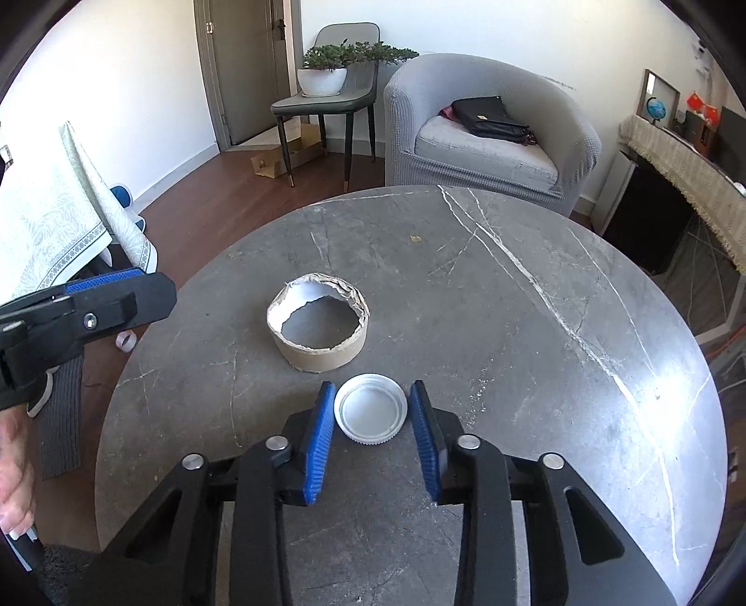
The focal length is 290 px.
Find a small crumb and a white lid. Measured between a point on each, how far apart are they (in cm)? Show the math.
Small crumb: pixel (415, 239), depth: about 19.8 cm
White lid: pixel (371, 410), depth: about 12.1 cm
Gap in the image plane: about 10.1 cm
Depth gap = 19.8 - 12.1 = 7.7 cm
Total distance = sqrt(gap in the image plane^2 + depth gap^2) = sqrt(10.1^2 + 7.7^2) = 12.7 cm
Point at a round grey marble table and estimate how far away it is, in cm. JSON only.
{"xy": [513, 327], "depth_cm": 15.4}
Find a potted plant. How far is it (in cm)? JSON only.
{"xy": [327, 75], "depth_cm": 86.8}
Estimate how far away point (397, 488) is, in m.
0.104
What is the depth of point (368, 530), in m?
0.093
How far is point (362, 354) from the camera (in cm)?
14.4
